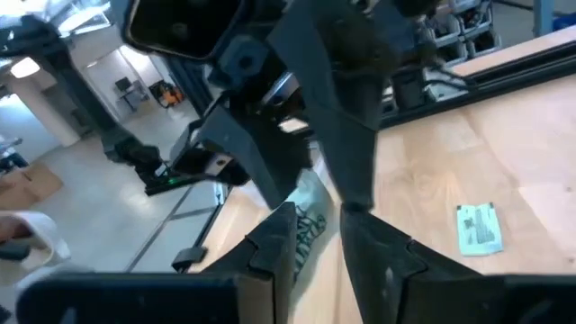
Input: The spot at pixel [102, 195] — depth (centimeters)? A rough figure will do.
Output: ~356cm
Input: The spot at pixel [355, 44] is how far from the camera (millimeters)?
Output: ~118mm
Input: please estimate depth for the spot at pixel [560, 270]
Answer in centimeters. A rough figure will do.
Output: ~22cm
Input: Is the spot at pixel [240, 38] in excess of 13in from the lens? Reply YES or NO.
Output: NO
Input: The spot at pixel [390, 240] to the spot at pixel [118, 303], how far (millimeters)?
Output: ~60mm
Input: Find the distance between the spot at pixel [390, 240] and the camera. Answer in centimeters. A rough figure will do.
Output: ~7cm
